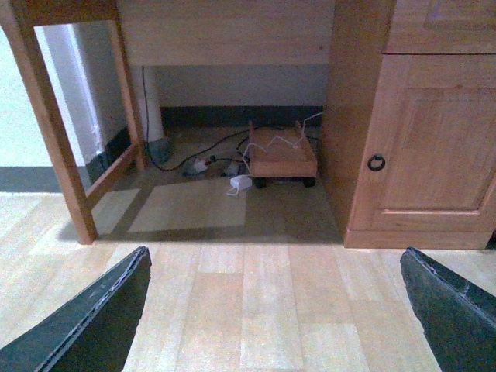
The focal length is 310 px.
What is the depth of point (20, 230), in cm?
96.6
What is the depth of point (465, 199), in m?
0.819
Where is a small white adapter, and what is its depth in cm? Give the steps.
Pixel: (240, 182)
Edges: (231, 186), (250, 178)
Span in pixels = √((250 - 231)² + (186 - 178)²) = 21 px
True span ≈ 7.8 cm
Depth = focal length · true span / span in pixels = 310 · 7.8 / 21 = 115.1 cm
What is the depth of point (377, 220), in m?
0.855
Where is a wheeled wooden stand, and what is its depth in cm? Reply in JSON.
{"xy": [284, 160], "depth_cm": 119.1}
